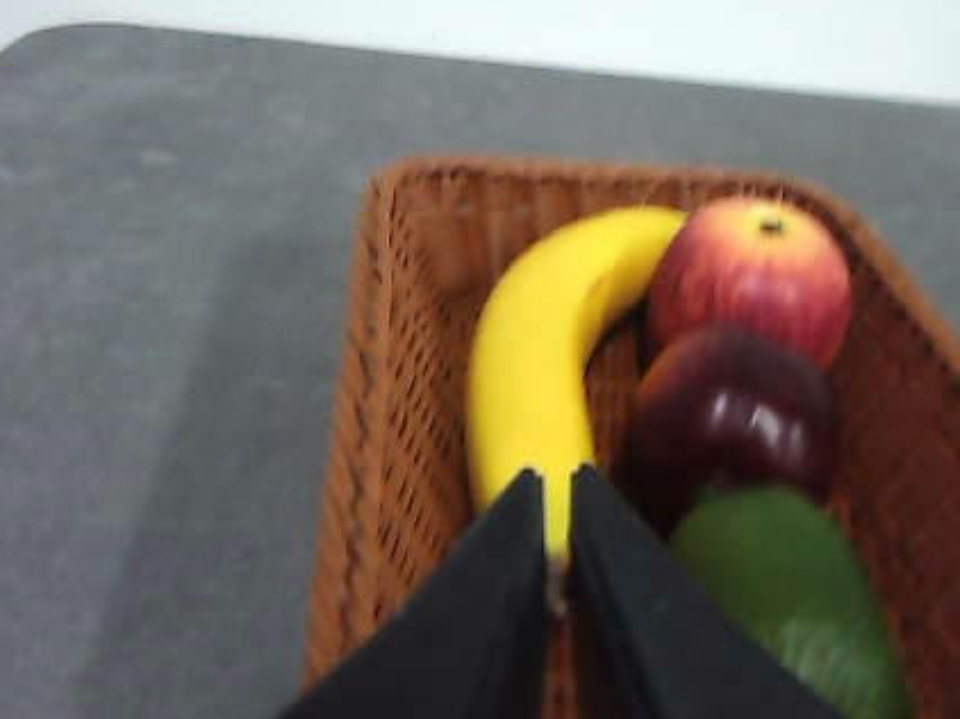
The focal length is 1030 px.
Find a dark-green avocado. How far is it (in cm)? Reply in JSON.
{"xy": [797, 599], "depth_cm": 22.1}
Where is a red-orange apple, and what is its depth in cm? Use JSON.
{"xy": [749, 276], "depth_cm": 33.8}
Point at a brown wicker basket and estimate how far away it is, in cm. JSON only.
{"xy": [394, 383], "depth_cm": 28.4}
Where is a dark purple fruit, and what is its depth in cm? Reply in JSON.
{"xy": [731, 412], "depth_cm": 28.9}
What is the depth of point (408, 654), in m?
0.08
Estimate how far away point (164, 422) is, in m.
0.34
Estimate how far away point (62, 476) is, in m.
0.32
